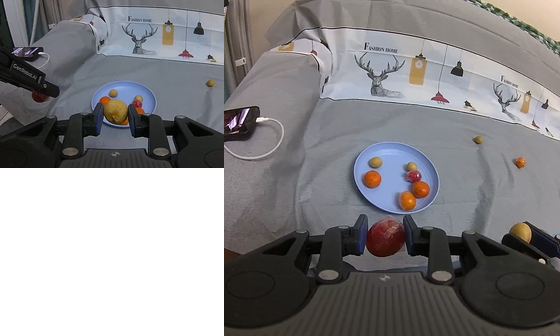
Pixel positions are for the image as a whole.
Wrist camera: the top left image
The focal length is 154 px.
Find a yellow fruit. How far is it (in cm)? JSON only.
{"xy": [115, 111], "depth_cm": 12.3}
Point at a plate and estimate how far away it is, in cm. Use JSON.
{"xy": [150, 95], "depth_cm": 48.2}
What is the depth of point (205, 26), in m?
0.68
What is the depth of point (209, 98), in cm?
45.8
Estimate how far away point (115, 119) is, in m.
0.12
